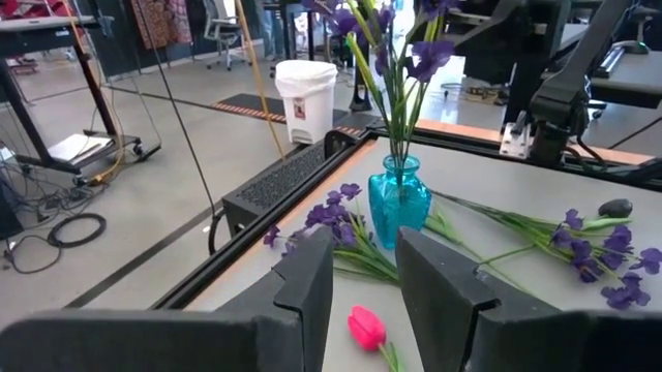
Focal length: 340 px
the white bin - width = 0.39 metres
est. length of the white bin = 0.65 metres
viewer distance to the white bin = 2.45 metres
